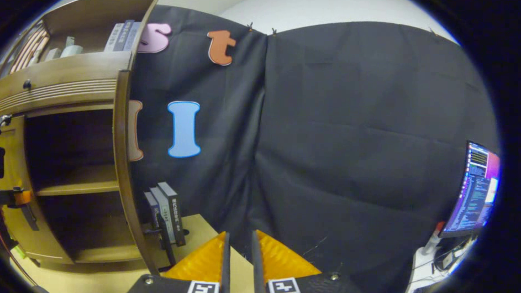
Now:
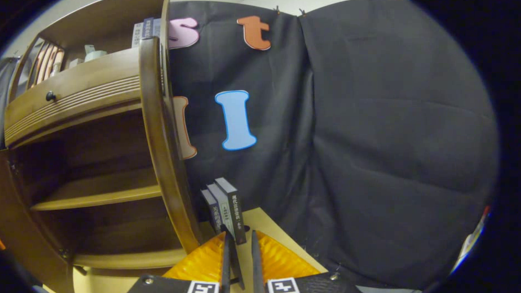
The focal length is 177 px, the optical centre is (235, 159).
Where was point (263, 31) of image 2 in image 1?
[228, 46]
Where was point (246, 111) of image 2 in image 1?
[195, 122]
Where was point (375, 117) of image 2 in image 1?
[316, 138]
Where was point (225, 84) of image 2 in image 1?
[179, 94]
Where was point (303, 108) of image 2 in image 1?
[249, 124]
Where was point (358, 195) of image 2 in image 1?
[294, 207]
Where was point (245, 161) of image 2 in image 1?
[188, 169]
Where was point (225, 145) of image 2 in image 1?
[171, 152]
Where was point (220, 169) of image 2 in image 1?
[163, 174]
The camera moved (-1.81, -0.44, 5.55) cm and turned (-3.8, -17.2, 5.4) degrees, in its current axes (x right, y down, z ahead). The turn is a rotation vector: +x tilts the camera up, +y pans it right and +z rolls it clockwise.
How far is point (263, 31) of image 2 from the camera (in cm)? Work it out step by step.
In image 1: (228, 46)
Lens distortion: too large to triangulate
Depth ≈ 70.6 cm
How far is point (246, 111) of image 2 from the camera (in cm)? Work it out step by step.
In image 1: (195, 122)
Lens distortion: too large to triangulate
Depth ≈ 77.6 cm
